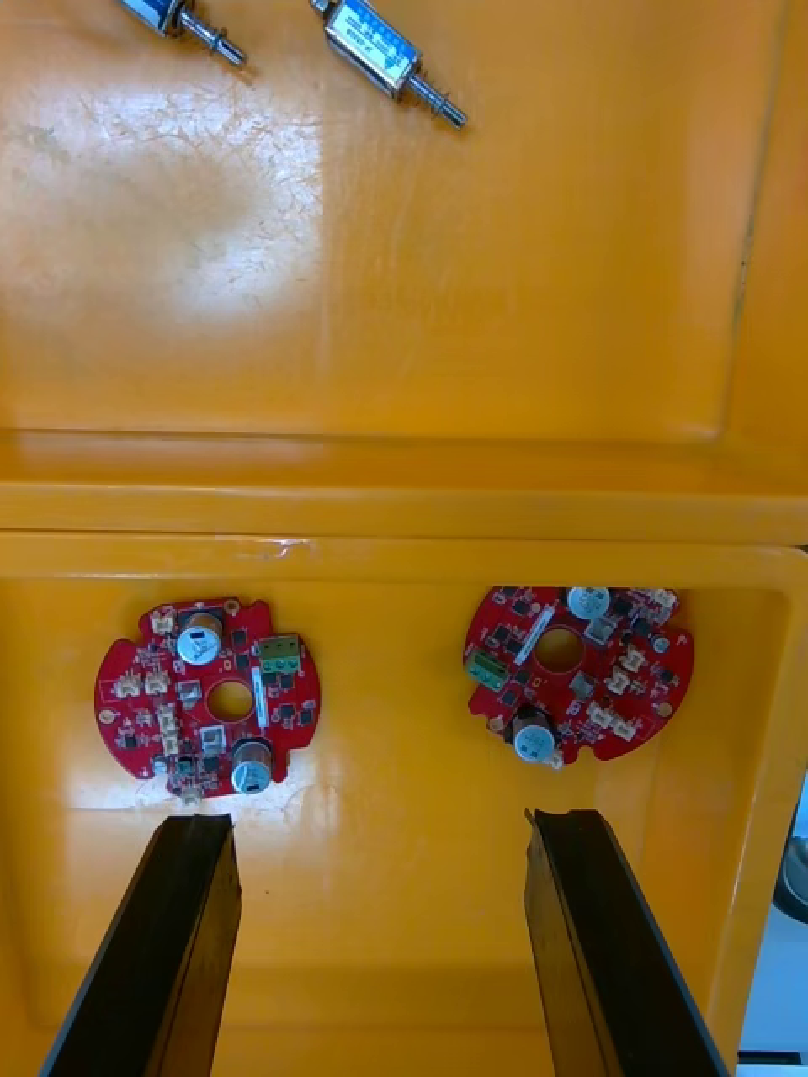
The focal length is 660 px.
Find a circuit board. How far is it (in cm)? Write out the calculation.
Position in the image: (147, 704)
Edge pixels: (97, 712), (319, 684)
Span in pixels = sqrt((319 - 97)^2 + (712 - 684)^2) = 224 px
True span ≈ 9.1 cm
Distance = focal length * true span / span in pixels = 660 * 9.1 / 224 = 26.8 cm
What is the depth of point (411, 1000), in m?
0.332
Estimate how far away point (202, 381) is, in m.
0.247
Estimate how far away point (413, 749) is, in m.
0.291
